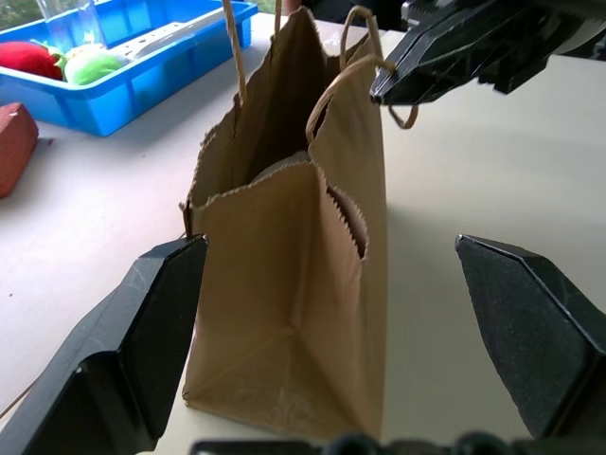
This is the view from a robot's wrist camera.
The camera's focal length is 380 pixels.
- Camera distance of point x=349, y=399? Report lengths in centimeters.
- 16.7 centimeters
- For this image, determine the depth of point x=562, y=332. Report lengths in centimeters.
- 6.5 centimeters
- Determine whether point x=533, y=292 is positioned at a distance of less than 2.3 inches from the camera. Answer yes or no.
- No
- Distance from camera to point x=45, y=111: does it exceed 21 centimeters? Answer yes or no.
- Yes
